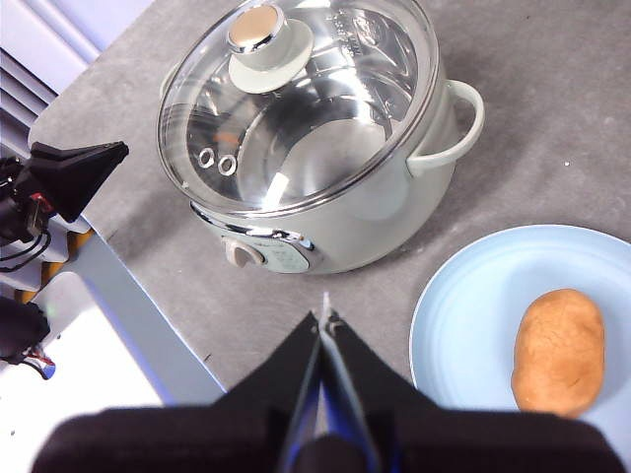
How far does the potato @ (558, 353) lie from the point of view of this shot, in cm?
28.1 cm.
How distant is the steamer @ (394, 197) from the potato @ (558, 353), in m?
Roughly 0.148 m in a straight line.
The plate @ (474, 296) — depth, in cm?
Estimated at 36.2 cm.
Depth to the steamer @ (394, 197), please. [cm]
Somewhere near 33.2 cm.
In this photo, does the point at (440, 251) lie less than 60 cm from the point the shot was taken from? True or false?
true
